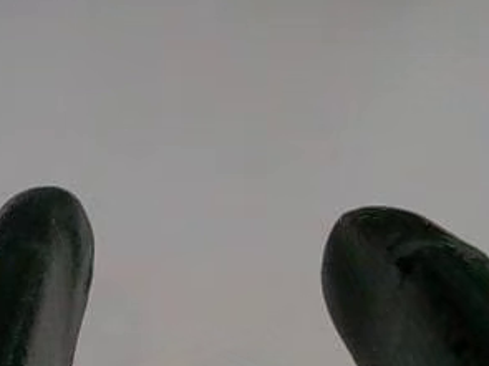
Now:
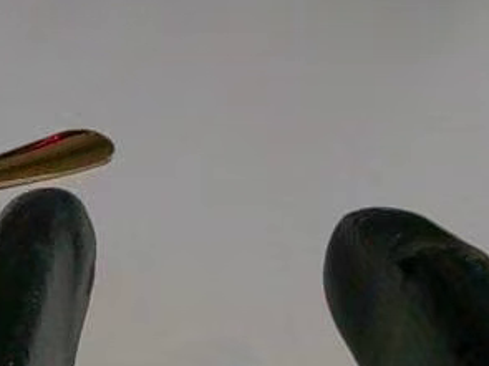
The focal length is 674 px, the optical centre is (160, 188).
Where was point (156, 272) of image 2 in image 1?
hidden
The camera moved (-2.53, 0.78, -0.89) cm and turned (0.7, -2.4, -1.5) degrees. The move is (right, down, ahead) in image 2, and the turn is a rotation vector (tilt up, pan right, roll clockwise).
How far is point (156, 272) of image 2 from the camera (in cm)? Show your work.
In image 1: hidden, so can't triangulate
Depth ≈ 16.2 cm
